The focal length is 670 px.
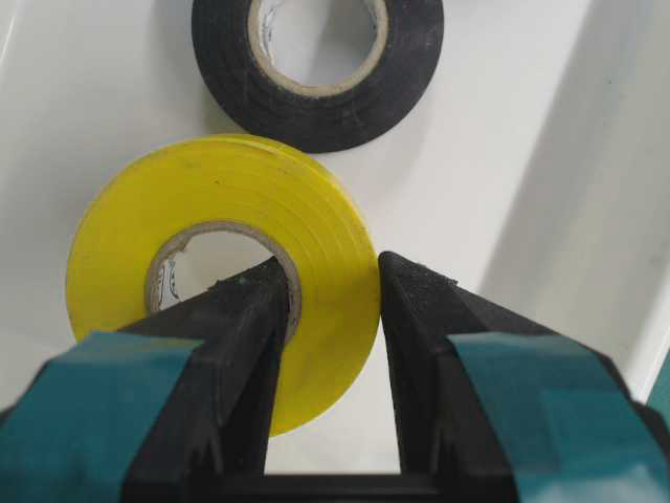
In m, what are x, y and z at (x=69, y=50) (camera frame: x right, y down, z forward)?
(-0.076, -0.058, 0.197)

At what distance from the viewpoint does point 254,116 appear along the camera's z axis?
0.179m

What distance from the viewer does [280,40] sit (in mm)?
187

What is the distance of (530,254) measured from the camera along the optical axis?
0.202 m

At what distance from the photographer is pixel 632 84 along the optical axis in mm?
189

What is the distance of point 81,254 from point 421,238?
105mm

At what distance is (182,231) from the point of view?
131mm

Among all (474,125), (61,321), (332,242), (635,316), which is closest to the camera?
(61,321)

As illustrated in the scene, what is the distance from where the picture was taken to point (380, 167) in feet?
0.657

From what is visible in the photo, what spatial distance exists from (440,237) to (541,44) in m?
0.064

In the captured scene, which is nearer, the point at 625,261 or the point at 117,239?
the point at 117,239

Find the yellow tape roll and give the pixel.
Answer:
(226, 267)

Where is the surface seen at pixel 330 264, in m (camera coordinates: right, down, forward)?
(0.001, 0.004, 0.134)

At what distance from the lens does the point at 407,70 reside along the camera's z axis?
177 mm

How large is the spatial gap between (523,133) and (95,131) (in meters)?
0.128

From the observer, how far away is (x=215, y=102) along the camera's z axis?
0.649 feet

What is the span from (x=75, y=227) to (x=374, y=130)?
0.316ft

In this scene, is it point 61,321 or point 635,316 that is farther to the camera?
point 635,316
